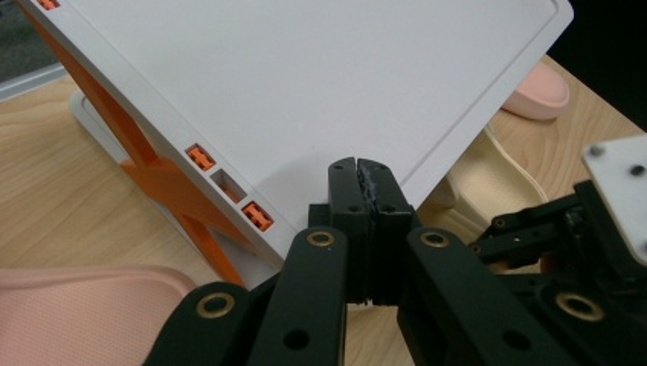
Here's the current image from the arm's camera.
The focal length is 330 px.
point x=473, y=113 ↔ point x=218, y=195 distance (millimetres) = 109
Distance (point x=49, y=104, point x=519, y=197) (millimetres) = 378
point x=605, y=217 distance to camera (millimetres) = 170
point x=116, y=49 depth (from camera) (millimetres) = 116
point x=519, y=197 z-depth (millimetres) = 216
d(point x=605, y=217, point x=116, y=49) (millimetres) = 234
